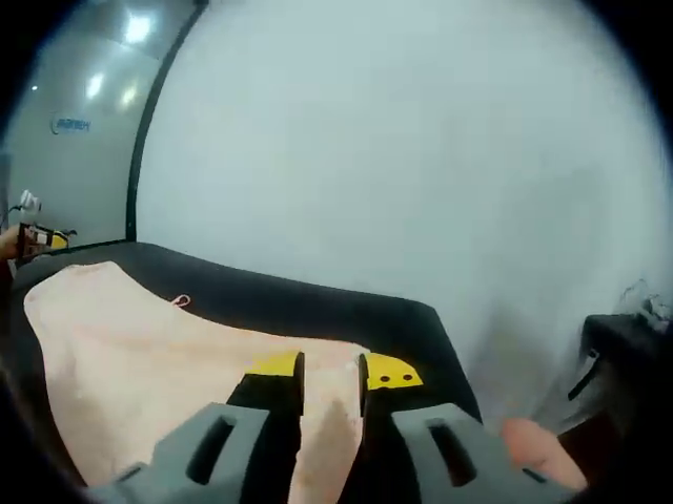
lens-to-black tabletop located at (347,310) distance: 430 mm
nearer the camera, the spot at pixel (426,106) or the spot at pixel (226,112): The spot at pixel (426,106)
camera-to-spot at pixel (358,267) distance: 546 mm
